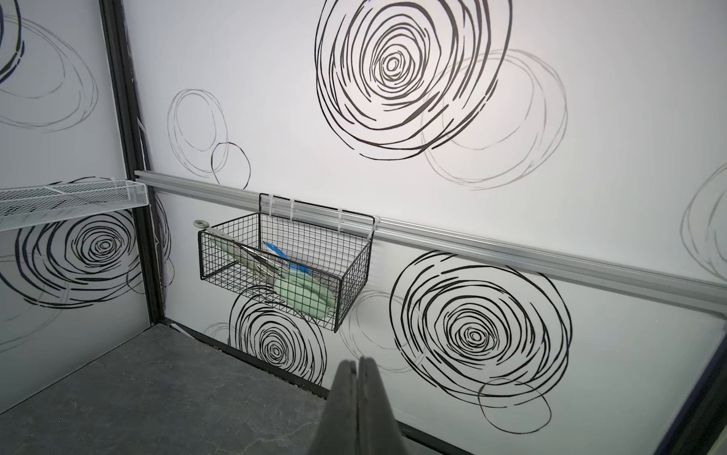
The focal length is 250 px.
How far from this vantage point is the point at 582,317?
0.415 metres

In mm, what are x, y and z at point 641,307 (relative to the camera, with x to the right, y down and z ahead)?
(432, 114, 383)

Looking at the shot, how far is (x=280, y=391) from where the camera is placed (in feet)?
1.988

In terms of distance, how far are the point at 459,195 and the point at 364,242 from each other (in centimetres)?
18.8

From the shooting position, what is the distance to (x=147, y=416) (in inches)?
20.62

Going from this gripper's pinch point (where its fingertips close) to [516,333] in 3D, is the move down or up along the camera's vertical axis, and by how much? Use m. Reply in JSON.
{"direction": "down", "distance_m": 0.131}

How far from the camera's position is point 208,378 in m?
0.618

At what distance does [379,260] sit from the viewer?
52.9 centimetres

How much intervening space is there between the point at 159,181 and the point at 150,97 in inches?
7.90

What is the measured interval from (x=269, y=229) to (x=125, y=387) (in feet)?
1.543

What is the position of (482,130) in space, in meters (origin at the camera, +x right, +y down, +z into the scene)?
(0.202, -0.143, 0.402)

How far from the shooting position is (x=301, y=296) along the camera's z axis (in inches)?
15.06

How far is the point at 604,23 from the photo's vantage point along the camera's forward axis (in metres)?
0.326

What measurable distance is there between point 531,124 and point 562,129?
1.57 inches

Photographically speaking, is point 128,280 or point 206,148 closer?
point 206,148

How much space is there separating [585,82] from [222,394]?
85.9 cm

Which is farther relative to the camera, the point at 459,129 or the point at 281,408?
the point at 281,408

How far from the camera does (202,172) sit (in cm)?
65.1

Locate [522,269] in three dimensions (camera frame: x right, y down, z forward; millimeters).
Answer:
(284, 68, 431)

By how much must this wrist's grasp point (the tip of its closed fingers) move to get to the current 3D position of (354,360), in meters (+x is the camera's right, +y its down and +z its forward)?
(0.000, 0.250, 0.515)

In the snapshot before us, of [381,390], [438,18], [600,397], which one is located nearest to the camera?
[381,390]

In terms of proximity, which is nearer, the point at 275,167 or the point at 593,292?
the point at 593,292

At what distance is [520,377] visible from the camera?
474mm

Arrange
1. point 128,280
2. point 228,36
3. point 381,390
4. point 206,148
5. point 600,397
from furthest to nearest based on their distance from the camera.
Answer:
1. point 128,280
2. point 206,148
3. point 228,36
4. point 600,397
5. point 381,390

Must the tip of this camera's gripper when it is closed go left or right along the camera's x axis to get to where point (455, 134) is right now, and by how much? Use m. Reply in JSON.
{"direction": "right", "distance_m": 0.166}

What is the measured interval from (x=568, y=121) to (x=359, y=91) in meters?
0.324

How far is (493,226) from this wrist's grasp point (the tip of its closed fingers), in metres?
0.413
